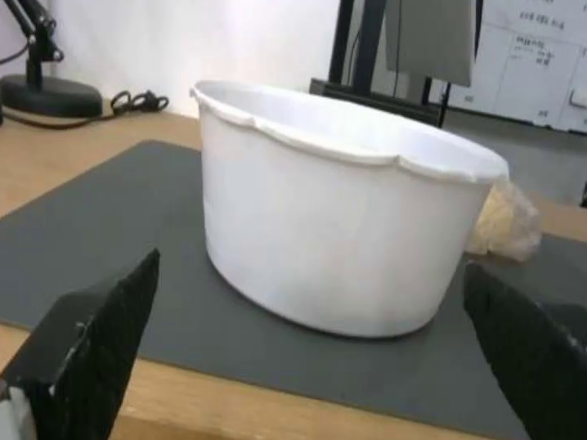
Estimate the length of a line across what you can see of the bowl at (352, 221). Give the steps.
Real size ≈ 17.6 cm
Endpoints: (202, 178), (462, 253)
Size in pixels = √((462 - 202)² + (253 - 178)²) = 271 px
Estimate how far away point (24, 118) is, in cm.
51.9
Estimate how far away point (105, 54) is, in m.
0.76
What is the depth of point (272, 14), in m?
0.73
